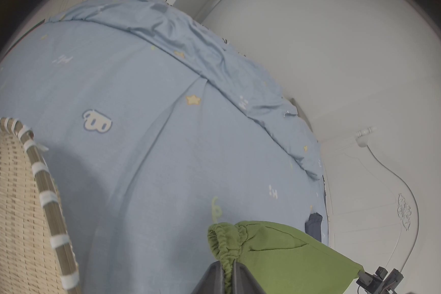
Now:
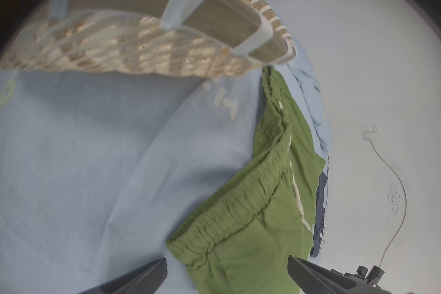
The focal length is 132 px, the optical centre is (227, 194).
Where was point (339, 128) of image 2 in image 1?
[330, 139]
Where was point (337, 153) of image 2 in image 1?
[333, 170]
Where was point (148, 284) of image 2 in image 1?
on the gripper
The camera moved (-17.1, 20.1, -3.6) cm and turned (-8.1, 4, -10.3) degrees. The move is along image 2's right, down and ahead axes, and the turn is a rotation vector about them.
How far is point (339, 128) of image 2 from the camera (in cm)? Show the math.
Same point in image 1: (330, 139)
Lens distortion: too large to triangulate
Depth by eye ≈ 101.1 cm
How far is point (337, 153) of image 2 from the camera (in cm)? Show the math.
Same point in image 1: (333, 170)
Lens distortion: too large to triangulate
Depth by eye ≈ 95.9 cm
